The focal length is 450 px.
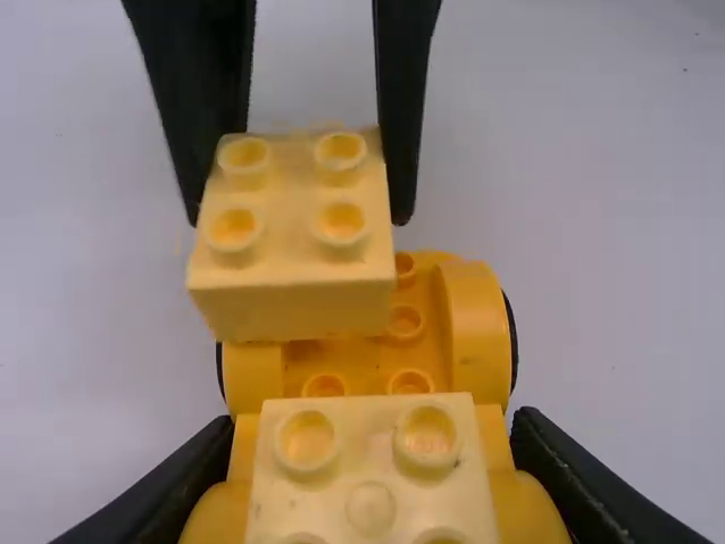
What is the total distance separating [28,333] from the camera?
12.7 centimetres

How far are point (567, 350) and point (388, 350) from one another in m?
0.056

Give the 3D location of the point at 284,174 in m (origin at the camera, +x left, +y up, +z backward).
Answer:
(0.014, 0.017, -0.078)

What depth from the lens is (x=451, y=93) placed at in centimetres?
19.7

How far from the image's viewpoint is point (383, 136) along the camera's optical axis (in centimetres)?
8.0

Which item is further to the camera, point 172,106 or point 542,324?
point 542,324

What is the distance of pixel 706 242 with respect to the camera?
136mm

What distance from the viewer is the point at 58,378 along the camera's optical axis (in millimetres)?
118

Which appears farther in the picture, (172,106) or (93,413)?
(93,413)

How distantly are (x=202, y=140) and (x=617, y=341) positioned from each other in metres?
0.111

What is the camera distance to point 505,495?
0.211 ft

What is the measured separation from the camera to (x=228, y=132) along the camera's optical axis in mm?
97

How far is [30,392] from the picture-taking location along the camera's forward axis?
11.6cm

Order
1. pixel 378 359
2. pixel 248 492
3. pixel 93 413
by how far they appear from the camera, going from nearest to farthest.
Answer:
pixel 248 492 < pixel 378 359 < pixel 93 413

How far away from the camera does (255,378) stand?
0.083 meters

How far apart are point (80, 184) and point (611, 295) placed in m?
0.188

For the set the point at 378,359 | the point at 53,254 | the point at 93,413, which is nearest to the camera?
the point at 378,359

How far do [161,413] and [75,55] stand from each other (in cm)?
22.3

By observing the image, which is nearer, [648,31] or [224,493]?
[224,493]

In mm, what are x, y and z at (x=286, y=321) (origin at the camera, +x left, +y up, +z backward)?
(13, -8, -75)

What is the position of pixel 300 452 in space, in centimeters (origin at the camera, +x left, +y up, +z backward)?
(0.9, -2.5, -6.2)

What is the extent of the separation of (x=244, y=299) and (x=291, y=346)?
0.023 metres

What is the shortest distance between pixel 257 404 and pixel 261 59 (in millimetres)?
197
